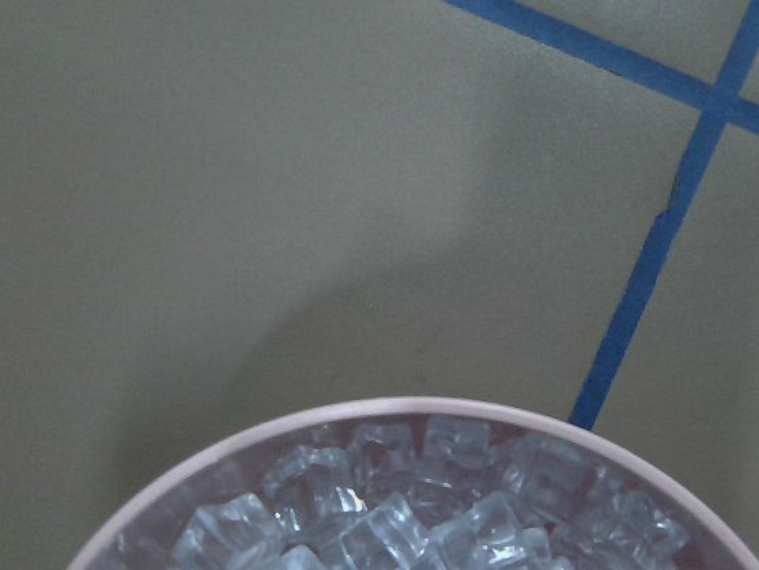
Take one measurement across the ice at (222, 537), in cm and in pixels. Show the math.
True size: about 2.3 cm
Endpoints: (199, 509), (246, 567)
Size in pixels = sqrt((246 - 199)^2 + (567 - 509)^2) = 75 px
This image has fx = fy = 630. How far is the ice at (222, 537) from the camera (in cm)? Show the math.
Distance from the camera = focal length * true size / size in pixels = 630 * 2.3 / 75 = 19.3 cm
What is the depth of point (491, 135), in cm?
23.5
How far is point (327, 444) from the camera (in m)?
0.193
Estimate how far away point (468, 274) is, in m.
0.238
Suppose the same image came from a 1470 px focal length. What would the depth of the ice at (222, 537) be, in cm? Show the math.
Distance from the camera = focal length * true size / size in pixels = 1470 * 2.3 / 75 = 45.1 cm
